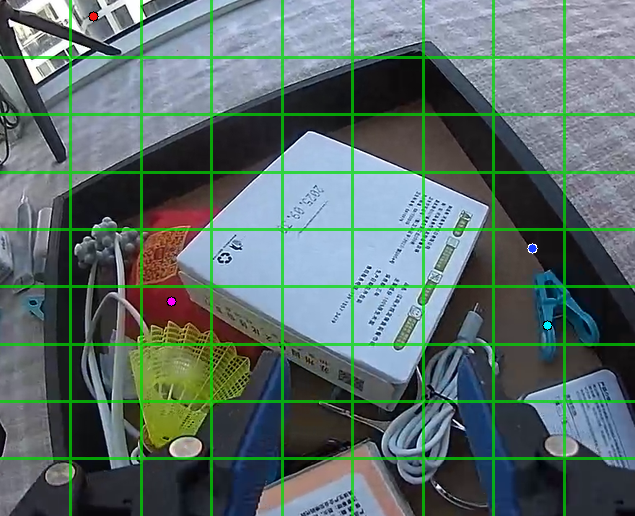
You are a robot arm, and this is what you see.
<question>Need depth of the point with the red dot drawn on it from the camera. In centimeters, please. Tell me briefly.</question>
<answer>About 45.9 cm from the camera.</answer>
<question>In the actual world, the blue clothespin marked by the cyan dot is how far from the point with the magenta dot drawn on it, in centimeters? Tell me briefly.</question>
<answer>Just about 20.3 cm.</answer>
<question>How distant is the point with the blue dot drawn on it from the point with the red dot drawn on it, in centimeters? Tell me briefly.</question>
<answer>56.5 cm</answer>
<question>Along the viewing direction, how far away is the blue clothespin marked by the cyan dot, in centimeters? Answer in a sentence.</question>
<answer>It's roughly 20.8 cm from the lens.</answer>
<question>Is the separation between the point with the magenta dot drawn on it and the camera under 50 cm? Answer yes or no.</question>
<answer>Yes</answer>
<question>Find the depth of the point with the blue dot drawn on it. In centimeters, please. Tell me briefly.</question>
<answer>24.4 cm or so.</answer>
